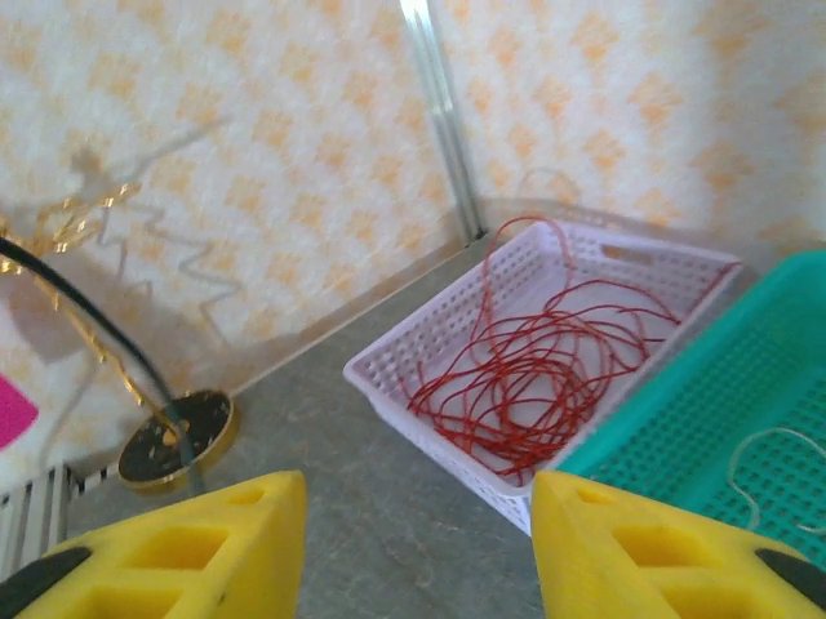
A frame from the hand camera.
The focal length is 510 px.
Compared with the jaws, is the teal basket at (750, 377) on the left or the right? right
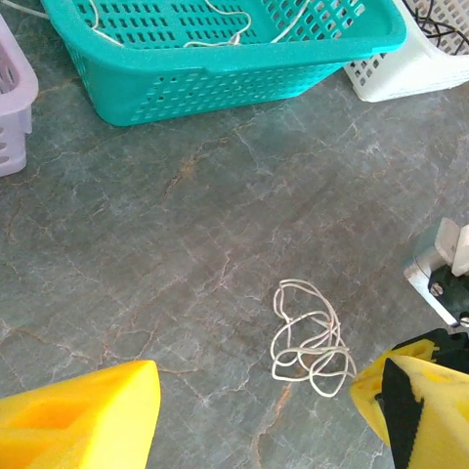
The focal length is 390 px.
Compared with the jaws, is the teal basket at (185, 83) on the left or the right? left
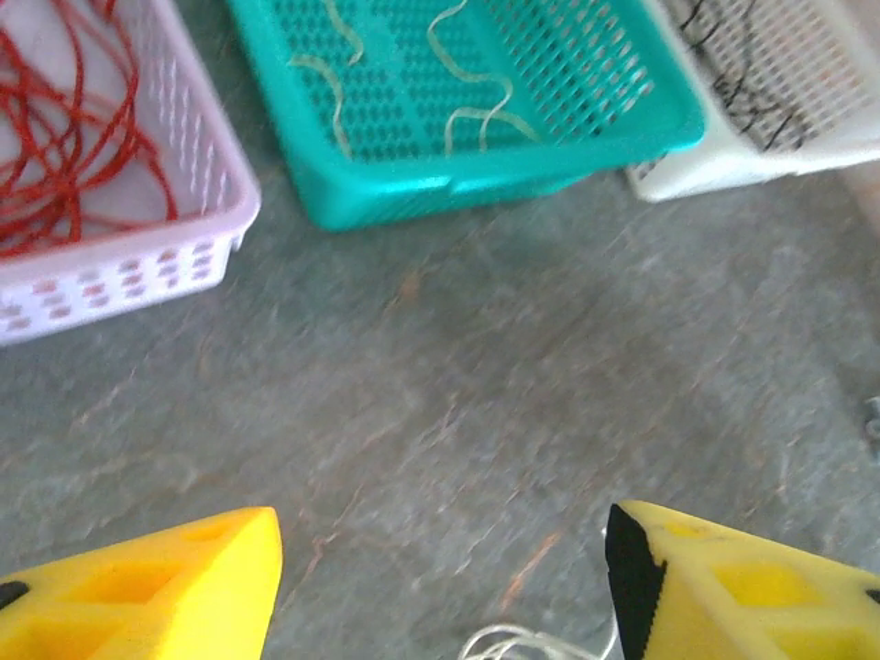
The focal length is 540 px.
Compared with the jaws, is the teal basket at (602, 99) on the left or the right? right
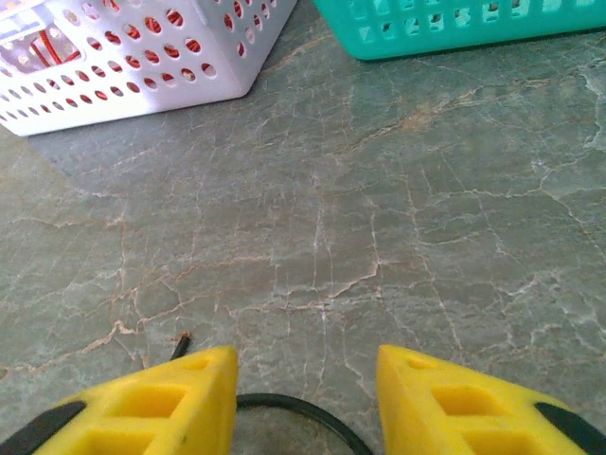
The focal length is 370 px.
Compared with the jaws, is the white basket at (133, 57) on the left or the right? left
